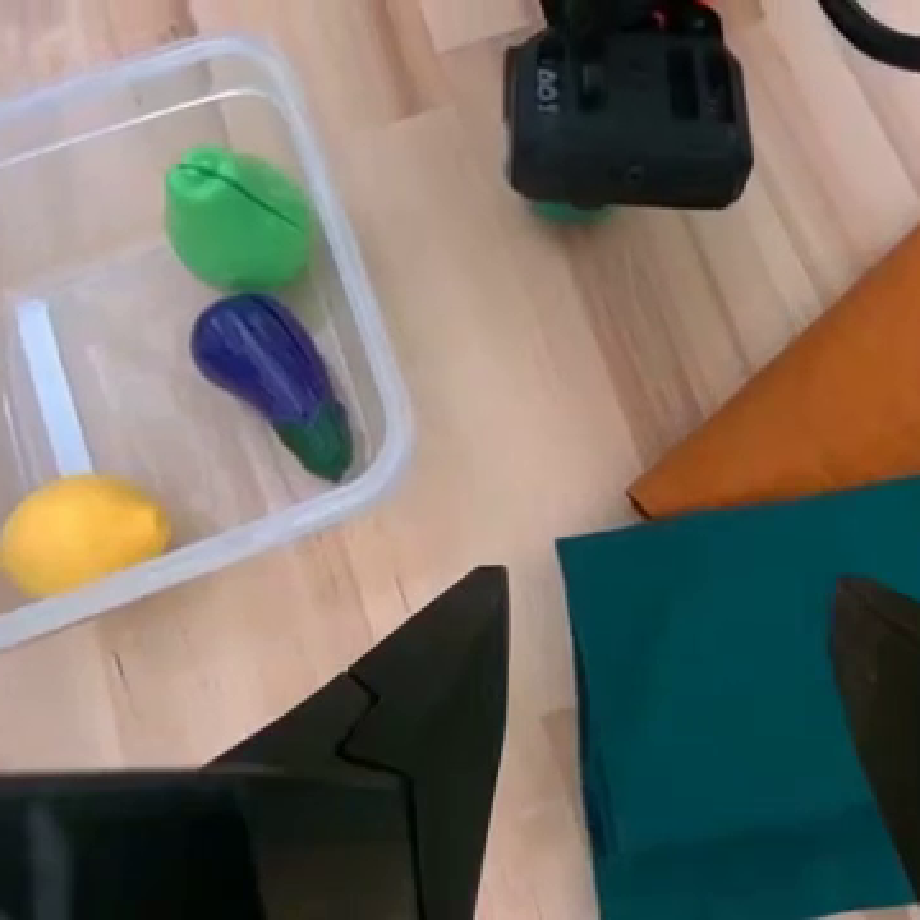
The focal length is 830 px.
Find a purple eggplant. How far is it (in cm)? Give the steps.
Location: (259, 359)
Edges: (209, 309), (351, 438)
Apparent span = √((351 - 209)² + (438 - 309)²) = 192 px
Real span ≈ 6.5 cm
Distance from the camera = focal length · real span / apparent span = 830 · 6.5 / 192 = 28.1 cm
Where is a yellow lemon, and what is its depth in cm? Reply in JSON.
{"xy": [88, 527], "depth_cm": 25.8}
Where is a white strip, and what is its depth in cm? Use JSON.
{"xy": [65, 433], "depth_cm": 30.7}
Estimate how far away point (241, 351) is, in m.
0.28
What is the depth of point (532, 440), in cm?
31.0
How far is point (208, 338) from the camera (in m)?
0.28
